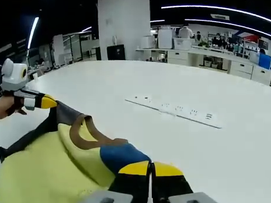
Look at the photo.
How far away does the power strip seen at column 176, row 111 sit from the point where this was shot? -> 310mm.
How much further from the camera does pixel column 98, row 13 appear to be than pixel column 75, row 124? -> 2432mm.
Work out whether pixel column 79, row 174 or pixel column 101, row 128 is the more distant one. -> Pixel column 101, row 128.
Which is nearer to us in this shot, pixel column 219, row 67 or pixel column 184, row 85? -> Pixel column 184, row 85.
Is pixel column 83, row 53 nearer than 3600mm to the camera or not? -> Nope.
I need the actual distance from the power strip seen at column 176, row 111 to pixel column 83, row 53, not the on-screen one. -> 5911mm.
